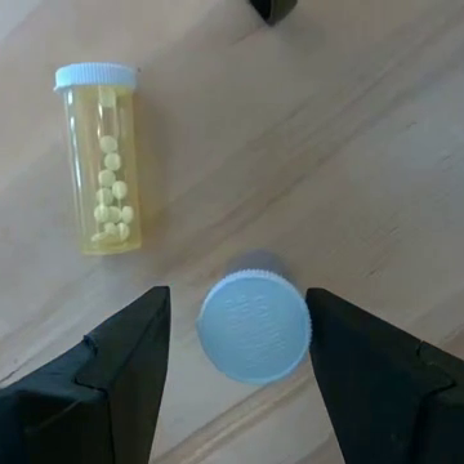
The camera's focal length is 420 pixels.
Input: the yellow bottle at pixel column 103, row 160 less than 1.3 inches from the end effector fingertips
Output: nope
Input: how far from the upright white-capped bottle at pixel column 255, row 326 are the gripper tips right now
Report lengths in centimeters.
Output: around 1.2 centimeters
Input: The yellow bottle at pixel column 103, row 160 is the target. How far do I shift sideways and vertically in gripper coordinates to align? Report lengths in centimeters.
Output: 4.9 centimeters to the left / 2.8 centimeters up
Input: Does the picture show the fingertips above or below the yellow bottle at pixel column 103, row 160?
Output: below
